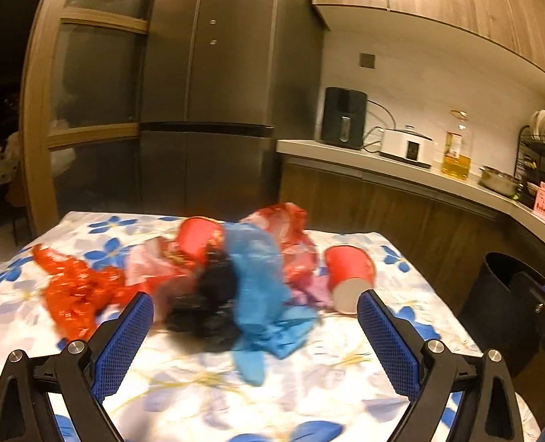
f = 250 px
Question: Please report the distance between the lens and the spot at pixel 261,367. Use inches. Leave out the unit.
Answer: 7.7

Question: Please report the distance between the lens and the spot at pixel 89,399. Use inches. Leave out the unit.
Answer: 1.5

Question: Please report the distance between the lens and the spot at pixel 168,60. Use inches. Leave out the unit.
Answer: 34.2

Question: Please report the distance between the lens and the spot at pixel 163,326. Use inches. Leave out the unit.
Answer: 8.7

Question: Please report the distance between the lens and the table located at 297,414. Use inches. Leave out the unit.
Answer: 6.1

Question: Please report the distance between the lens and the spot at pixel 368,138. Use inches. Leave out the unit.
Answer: 45.9

